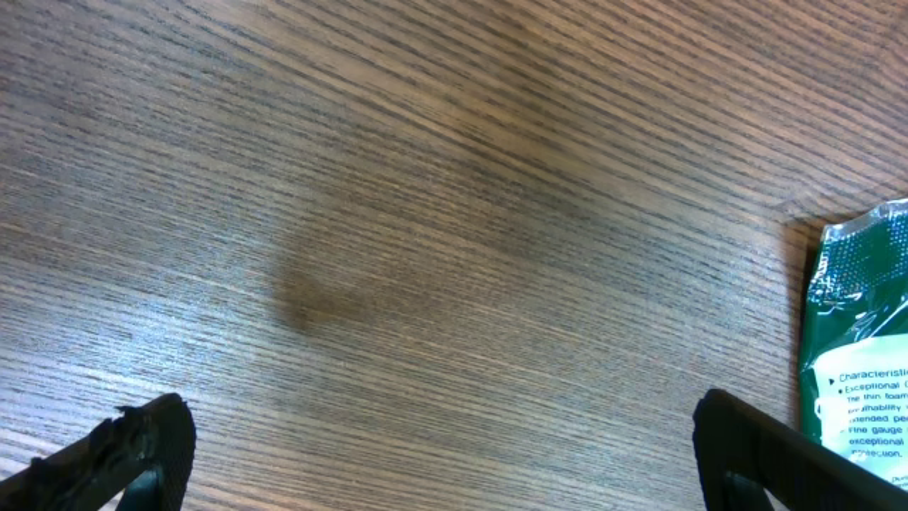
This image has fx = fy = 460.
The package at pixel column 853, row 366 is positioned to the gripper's right.
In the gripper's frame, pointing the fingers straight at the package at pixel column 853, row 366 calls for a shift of 12.5 cm right and 2.1 cm down.
